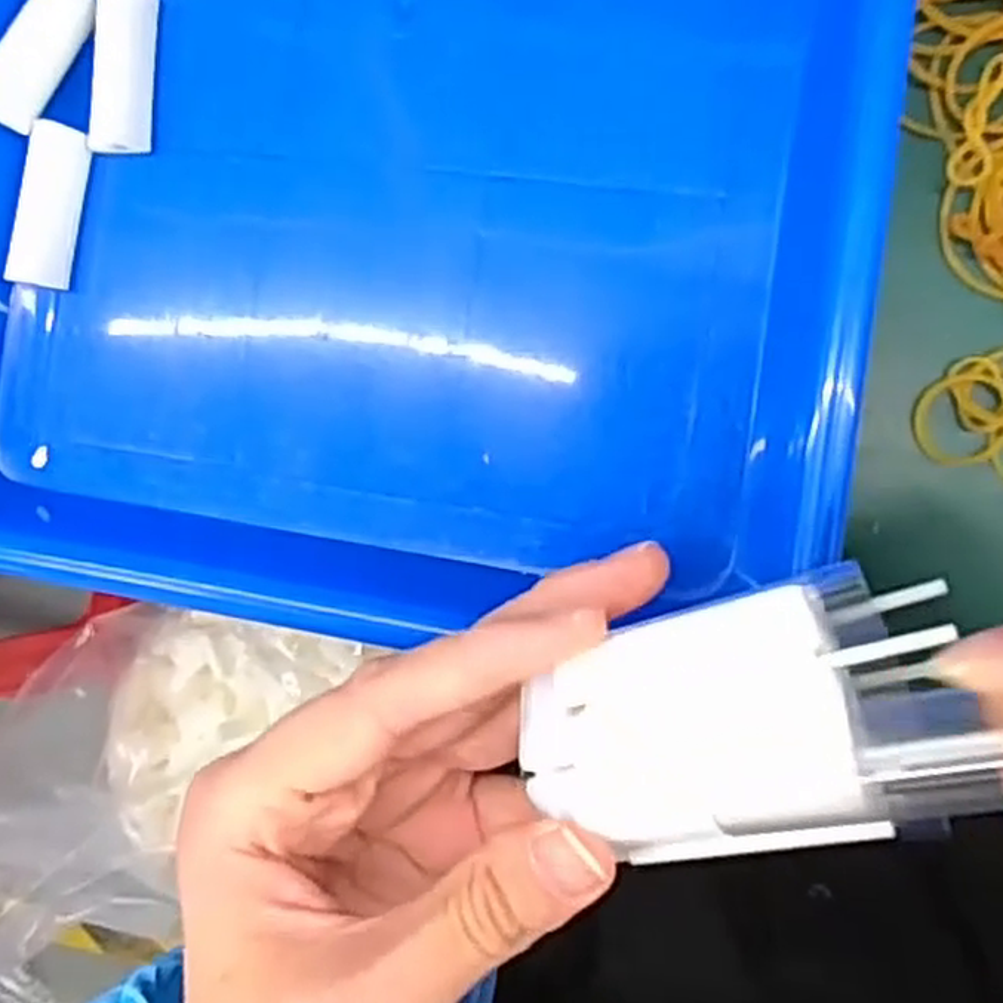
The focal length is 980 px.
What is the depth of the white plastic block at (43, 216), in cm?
27.9
